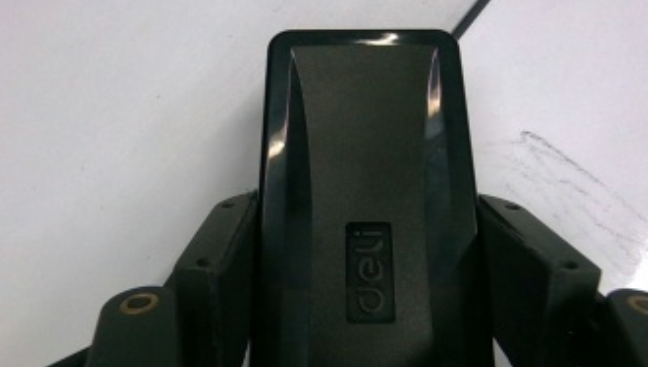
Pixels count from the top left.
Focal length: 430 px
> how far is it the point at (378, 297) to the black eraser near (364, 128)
Approx. 3.5 cm.
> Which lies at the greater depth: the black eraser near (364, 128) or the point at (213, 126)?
The point at (213, 126).
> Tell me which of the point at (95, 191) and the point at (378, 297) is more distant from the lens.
The point at (95, 191).
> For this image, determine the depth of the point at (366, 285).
Approx. 7.7 cm.
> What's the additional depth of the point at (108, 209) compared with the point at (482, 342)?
Approx. 6.5 cm.
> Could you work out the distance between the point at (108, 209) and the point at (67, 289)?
Approx. 2.8 cm.
